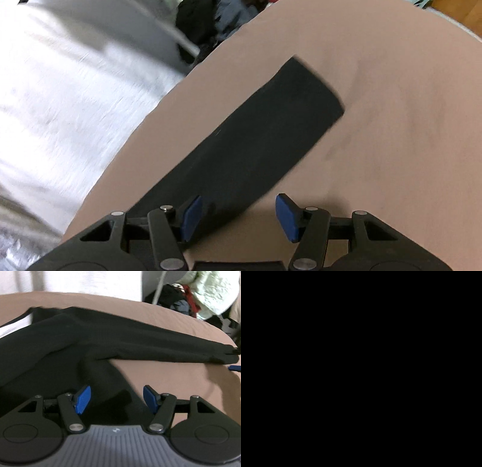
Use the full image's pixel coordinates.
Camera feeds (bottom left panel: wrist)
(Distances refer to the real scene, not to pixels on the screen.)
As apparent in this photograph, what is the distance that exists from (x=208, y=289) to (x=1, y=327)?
1112 millimetres

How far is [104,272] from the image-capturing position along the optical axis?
554 millimetres

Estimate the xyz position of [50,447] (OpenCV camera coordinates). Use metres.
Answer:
(-0.030, 0.035, 0.047)

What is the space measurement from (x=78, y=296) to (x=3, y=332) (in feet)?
0.782

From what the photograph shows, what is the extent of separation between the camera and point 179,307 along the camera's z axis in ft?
2.553

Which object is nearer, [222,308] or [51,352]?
[51,352]

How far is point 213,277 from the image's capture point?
61.1 cm

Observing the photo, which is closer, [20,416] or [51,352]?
[20,416]

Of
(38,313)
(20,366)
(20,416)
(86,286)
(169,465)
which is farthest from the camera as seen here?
(86,286)

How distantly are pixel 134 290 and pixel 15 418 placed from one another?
71.0 cm

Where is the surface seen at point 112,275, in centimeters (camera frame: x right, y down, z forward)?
(-3.6, -46.4, 56.7)

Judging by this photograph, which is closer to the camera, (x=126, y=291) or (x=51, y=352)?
(x=51, y=352)

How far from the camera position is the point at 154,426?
0.216 ft

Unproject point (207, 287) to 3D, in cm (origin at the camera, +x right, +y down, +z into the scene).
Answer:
(61.7, -55.3, 67.8)

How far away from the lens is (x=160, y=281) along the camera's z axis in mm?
709

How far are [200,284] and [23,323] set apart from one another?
1.002m

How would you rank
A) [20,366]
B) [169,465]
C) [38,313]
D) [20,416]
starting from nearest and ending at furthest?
[169,465] → [20,416] → [20,366] → [38,313]

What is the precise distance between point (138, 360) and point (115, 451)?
0.640 ft

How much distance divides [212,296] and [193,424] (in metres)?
1.045

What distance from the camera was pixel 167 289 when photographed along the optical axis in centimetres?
74.2

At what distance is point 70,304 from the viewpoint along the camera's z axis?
314mm

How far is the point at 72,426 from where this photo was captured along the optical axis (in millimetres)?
65

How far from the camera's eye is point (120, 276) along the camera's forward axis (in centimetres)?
57.1
